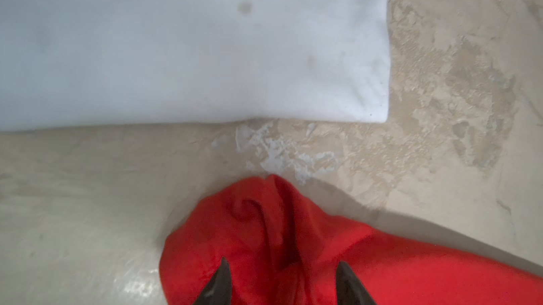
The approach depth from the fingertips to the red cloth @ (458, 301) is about 3cm.
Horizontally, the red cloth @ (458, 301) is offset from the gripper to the right.
